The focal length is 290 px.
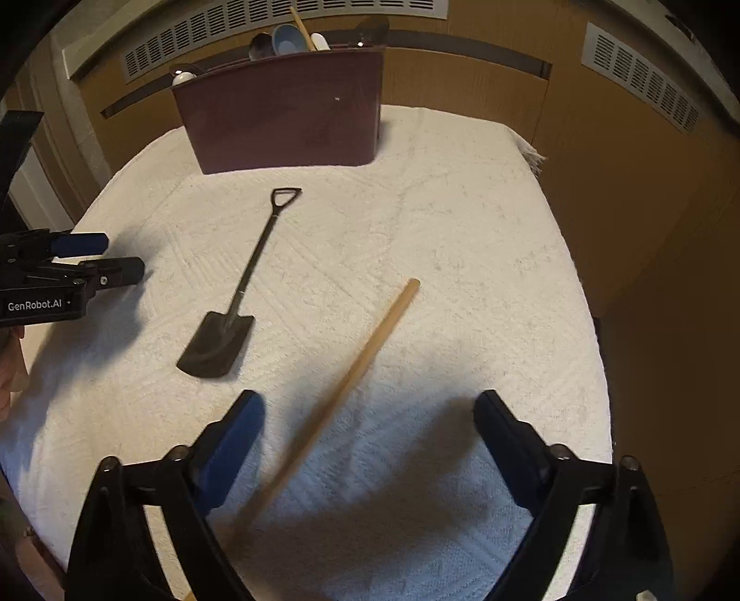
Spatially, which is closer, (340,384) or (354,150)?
(340,384)

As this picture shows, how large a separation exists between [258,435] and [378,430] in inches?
1.97

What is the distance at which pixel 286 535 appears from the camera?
0.278ft

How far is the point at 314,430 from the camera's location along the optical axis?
11.0 centimetres

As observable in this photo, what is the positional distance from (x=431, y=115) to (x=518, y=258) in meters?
0.268

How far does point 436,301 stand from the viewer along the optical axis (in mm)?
144

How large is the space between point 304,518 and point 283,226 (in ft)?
0.549

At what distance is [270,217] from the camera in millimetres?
182

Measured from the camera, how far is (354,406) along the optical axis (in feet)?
0.379

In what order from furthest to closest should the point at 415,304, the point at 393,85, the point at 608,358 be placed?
the point at 608,358
the point at 393,85
the point at 415,304

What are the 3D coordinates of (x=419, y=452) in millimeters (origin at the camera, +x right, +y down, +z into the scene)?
(21, 56, 105)

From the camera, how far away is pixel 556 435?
104mm

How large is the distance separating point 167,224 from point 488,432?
0.261 metres

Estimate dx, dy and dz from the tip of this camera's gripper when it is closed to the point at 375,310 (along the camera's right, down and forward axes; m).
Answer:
(0.003, -0.038, 0.012)

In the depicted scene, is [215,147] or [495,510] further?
[215,147]

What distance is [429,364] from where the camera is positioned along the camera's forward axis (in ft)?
0.413

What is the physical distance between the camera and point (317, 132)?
0.193 m

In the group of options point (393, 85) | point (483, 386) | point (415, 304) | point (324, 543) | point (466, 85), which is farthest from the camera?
point (393, 85)

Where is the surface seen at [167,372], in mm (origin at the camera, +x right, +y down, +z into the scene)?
(-107, 31, 121)

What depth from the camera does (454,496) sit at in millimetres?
94

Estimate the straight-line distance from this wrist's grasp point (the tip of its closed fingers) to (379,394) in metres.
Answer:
0.012

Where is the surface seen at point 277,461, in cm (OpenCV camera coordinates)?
(-3.7, 6.1, 10.2)

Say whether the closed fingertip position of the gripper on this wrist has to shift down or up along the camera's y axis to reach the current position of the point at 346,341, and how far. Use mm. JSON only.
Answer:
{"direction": "up", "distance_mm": 24}

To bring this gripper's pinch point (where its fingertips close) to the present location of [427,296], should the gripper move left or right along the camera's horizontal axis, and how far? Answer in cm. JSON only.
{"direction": "right", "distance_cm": 3.0}

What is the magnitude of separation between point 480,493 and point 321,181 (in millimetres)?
226

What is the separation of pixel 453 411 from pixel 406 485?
0.037 metres
